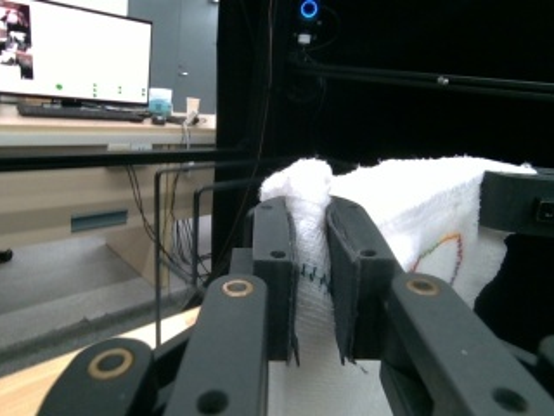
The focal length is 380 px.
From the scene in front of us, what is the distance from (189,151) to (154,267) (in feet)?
2.316

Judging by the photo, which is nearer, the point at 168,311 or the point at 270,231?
the point at 270,231

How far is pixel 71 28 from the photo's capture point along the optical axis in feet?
4.671

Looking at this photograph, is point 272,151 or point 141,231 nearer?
point 272,151

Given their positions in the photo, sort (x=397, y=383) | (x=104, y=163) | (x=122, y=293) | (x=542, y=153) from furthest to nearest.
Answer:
1. (x=122, y=293)
2. (x=104, y=163)
3. (x=542, y=153)
4. (x=397, y=383)

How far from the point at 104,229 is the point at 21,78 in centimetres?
64.4

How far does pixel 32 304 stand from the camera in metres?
1.477

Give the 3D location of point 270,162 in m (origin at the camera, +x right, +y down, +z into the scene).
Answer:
(-0.024, -0.171, 1.400)

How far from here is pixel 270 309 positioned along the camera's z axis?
0.263 feet

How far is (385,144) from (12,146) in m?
1.155

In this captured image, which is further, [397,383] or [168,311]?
[168,311]

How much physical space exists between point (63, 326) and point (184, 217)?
63.0 centimetres

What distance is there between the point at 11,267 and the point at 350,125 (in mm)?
1632

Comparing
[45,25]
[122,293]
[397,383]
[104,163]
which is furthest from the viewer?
[122,293]

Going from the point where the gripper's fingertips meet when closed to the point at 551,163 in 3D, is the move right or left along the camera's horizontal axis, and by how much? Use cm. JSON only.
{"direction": "right", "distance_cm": 65.3}

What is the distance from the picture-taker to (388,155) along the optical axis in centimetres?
120.3

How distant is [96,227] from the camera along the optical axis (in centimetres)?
142.2

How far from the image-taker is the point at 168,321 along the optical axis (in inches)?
21.98

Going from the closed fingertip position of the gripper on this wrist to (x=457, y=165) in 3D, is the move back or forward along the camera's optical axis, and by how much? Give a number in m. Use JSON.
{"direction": "forward", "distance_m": 0.045}

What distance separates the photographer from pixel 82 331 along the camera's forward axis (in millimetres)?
1375

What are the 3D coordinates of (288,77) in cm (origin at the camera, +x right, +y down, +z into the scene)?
(4.0, -47.5, 136.4)

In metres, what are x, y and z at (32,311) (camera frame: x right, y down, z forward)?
(-0.963, 0.405, 1.440)

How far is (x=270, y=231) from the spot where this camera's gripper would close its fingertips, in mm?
25

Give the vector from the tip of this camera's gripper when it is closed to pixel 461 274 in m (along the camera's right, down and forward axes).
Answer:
(0.075, 0.022, 0.054)

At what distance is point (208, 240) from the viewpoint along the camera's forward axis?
186.2cm

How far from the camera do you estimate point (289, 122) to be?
1.431 m

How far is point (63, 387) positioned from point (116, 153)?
109.2 centimetres
